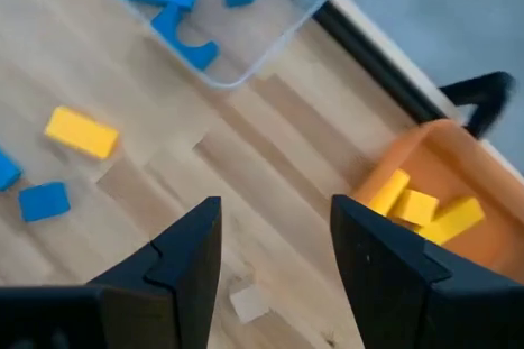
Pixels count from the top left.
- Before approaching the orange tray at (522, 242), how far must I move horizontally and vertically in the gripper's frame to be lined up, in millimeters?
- It's 282 mm right and 173 mm down in the gripper's frame.
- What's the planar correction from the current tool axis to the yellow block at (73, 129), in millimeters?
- You'd move 176 mm left and 50 mm down.
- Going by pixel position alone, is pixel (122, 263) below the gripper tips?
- Yes.
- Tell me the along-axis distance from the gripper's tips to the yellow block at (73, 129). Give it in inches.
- 9.2 in forward.
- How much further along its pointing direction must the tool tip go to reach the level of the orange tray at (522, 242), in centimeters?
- 22.8 cm ahead.
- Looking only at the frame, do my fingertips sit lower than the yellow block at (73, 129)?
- Yes.
